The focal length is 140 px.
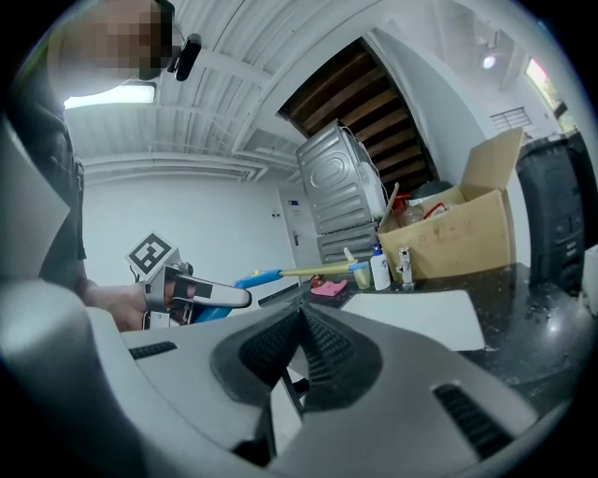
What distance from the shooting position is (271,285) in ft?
7.68

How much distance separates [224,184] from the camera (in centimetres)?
215.3

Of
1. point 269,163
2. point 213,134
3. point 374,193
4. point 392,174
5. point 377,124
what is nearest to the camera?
point 374,193

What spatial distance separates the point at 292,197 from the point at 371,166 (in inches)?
88.89

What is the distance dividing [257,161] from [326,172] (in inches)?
66.11

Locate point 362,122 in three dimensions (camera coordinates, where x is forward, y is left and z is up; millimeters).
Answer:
(1374, -752, 1382)

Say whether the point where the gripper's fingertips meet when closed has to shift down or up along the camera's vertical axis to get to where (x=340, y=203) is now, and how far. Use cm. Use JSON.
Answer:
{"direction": "up", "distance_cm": 28.7}

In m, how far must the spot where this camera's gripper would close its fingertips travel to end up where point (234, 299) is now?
0.12

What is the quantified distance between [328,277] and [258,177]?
7.078ft

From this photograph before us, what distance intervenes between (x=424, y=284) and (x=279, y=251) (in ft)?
7.67

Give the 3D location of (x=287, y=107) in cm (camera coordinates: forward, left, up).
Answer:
(144.9, 17.2, 165.2)

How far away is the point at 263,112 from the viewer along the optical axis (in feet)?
4.17

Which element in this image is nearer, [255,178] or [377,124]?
[377,124]

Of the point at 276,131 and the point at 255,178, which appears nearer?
the point at 276,131

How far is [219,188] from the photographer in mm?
2077

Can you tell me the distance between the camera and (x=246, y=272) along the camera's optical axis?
83.02 inches

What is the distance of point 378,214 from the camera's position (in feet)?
2.83

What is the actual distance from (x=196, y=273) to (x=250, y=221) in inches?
46.33

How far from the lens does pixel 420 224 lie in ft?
1.47

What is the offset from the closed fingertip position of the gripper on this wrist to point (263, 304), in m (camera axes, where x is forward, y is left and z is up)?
(1.944, 0.569, -1.042)

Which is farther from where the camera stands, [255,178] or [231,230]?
[255,178]

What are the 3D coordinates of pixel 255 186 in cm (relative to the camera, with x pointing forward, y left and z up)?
(254.3, 85.9, 94.0)

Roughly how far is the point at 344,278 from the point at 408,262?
2.029ft

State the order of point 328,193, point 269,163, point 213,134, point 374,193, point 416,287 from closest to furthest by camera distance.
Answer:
point 416,287, point 374,193, point 328,193, point 213,134, point 269,163

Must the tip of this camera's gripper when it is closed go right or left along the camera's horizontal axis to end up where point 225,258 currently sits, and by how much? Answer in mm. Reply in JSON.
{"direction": "left", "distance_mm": 1113}

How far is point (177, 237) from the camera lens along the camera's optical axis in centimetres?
156.6

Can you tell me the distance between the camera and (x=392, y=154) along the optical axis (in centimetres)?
166.7
